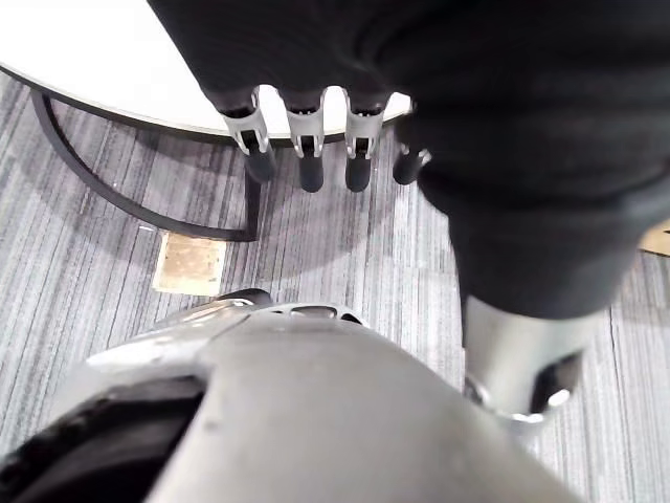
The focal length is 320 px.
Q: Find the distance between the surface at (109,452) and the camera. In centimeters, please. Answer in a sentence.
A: It's about 14.1 centimeters away.
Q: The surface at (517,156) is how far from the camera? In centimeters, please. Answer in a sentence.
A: The depth is 6.1 centimeters.
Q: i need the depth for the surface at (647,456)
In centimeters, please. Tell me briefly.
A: Roughly 69.7 centimeters from the viewpoint.
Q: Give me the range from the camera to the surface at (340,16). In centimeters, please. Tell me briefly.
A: 6.6 centimeters or so.
